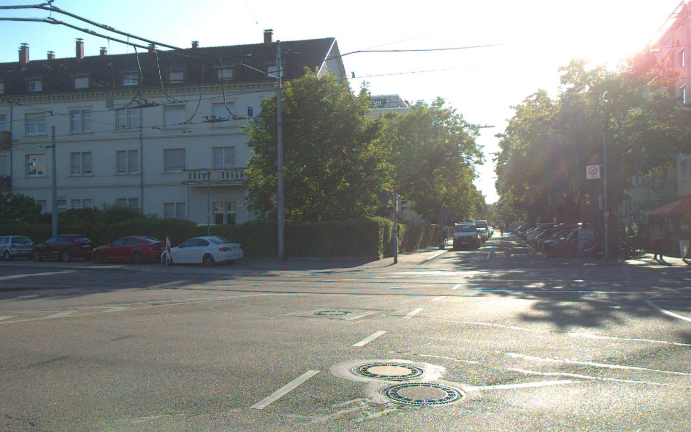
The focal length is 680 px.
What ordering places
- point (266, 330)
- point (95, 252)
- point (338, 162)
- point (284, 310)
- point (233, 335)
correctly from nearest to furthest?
point (233, 335) → point (266, 330) → point (284, 310) → point (95, 252) → point (338, 162)

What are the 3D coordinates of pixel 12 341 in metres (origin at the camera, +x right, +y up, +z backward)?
(-4.37, -1.57, -8.98)

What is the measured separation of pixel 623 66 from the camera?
1436 inches

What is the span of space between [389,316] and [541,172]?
37.1m

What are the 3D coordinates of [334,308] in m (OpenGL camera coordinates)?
(-0.22, -1.67, -12.94)

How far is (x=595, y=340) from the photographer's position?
904 centimetres

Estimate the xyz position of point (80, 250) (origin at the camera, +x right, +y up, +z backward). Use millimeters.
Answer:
(-15200, -1895, -39237)

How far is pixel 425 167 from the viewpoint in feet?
235

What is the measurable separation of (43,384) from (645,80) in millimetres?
32347

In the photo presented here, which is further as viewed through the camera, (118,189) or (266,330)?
(118,189)

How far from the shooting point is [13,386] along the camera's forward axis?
6.42 meters

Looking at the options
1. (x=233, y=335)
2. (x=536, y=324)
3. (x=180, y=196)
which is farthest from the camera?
(x=180, y=196)

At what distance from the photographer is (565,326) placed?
1023 centimetres

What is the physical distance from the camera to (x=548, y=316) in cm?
1148

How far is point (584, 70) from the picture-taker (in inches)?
1459

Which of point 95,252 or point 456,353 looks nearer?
point 456,353

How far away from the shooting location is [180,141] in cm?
5757

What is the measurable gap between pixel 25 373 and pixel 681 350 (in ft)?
24.6

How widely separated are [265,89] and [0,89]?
25.1 m

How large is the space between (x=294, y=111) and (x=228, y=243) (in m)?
8.79

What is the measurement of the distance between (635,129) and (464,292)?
67.5 ft

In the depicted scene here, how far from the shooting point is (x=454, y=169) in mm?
71207

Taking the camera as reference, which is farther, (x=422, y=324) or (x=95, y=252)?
(x=95, y=252)
